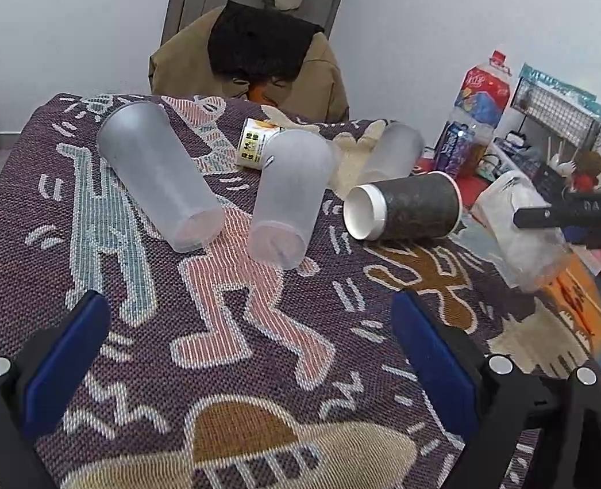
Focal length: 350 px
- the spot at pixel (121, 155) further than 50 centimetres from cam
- no
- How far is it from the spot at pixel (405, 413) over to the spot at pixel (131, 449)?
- 20.2 centimetres
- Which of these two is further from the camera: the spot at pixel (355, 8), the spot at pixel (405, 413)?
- the spot at pixel (355, 8)
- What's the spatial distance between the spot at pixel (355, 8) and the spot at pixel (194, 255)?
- 178.0 centimetres
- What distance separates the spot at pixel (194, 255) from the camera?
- 31.2 centimetres
